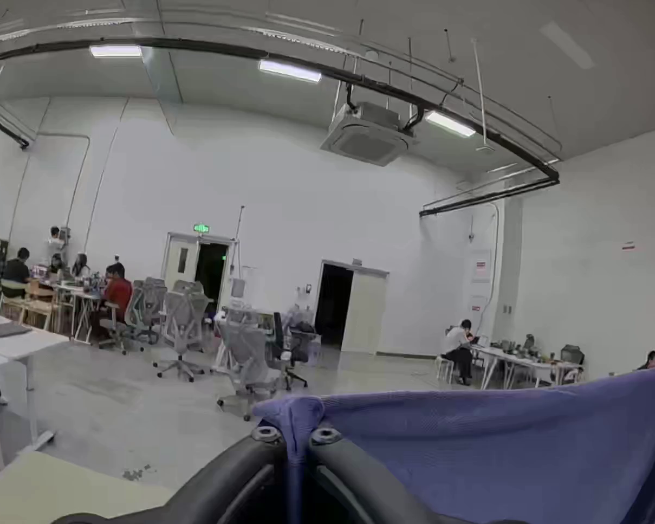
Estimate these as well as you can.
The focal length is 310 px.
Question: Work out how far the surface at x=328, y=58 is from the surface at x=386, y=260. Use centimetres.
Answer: 479.2 cm

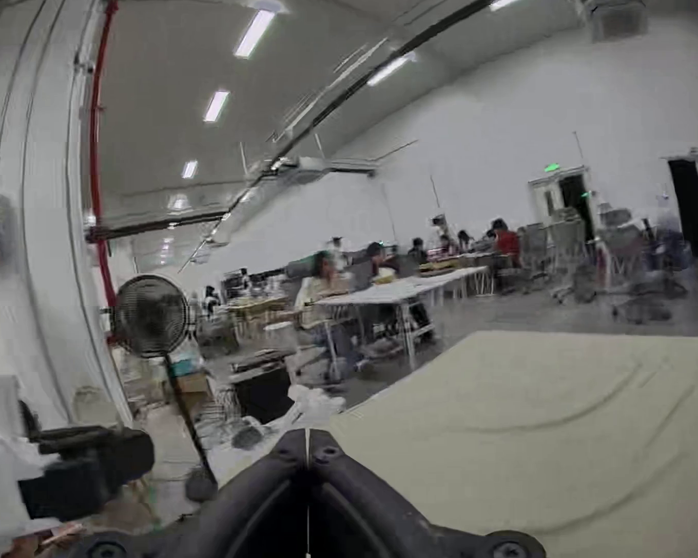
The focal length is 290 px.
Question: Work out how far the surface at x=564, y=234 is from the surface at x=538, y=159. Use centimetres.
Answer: 200.4 cm

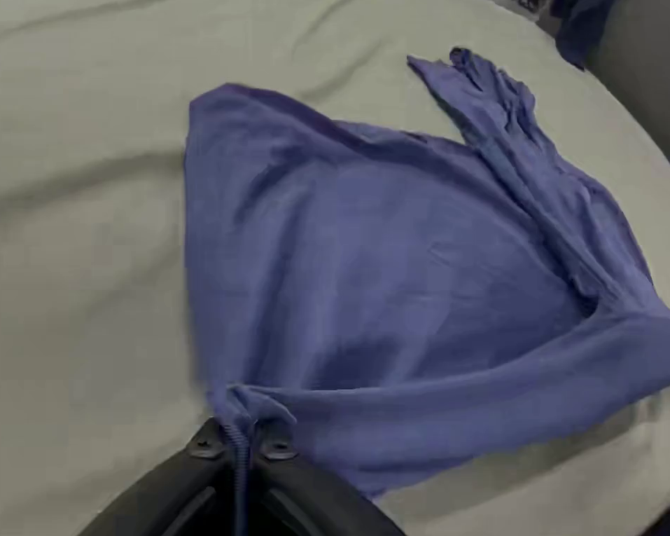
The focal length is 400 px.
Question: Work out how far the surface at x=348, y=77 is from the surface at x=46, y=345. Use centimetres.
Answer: 43.7 cm

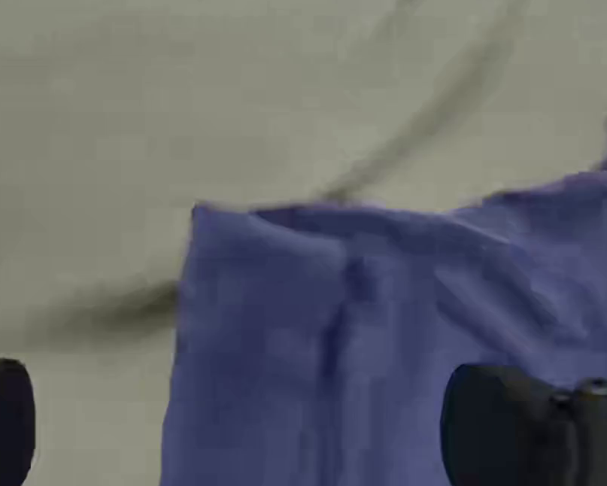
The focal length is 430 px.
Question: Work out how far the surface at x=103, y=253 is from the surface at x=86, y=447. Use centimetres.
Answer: 8.5 cm

